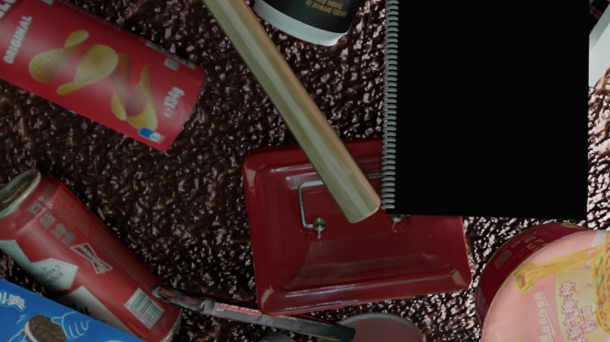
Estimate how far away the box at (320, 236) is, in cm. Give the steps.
Edge pixels: (248, 226), (463, 226)
Actual span ≈ 16.9 cm
Span in pixels = 463 − 248 = 215 px
Focal length ≈ 850 px
Distance = focal length × actual span ÷ span in pixels = 850 × 16.9 ÷ 215 = 66.8 cm
